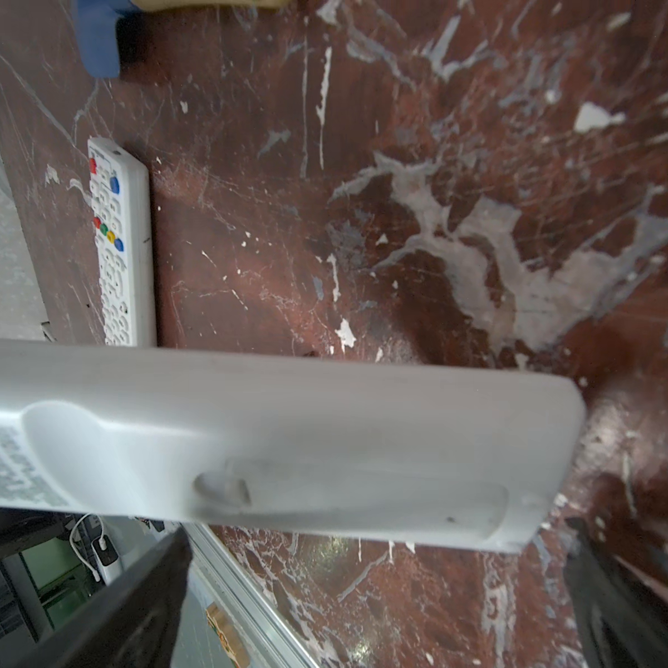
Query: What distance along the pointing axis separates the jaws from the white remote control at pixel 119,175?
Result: About 0.157 meters.
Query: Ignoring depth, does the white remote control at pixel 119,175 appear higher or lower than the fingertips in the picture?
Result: Higher.
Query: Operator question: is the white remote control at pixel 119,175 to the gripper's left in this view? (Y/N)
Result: Y.
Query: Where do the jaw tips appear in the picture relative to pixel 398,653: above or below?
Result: Above.
